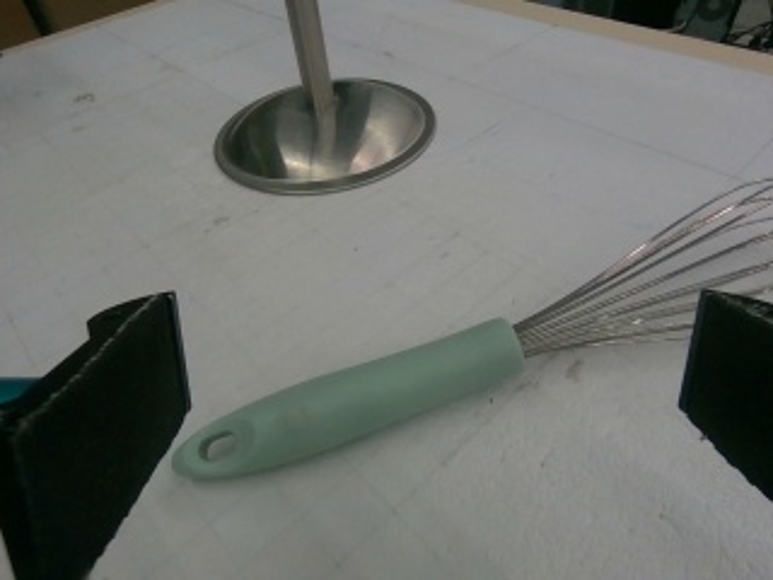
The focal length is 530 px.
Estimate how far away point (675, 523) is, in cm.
15.8
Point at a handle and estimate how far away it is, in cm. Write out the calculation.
Position in the image: (349, 399)
Edges: (171, 465), (520, 349)
Apparent size = √((520 - 171)² + (465 - 349)²) = 368 px
Actual size ≈ 12.5 cm
Distance from the camera = focal length · actual size / apparent size = 530 · 12.5 / 368 = 18.0 cm
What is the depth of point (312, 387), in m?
0.180
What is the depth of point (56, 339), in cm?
23.7
